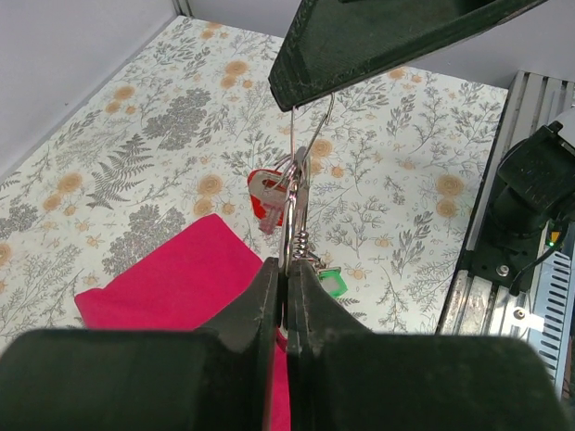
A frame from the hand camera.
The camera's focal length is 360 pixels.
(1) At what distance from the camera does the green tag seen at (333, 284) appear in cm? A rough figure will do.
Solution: 45 cm
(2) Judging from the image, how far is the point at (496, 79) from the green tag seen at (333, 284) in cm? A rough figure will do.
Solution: 51 cm
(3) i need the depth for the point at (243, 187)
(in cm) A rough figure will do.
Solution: 55 cm
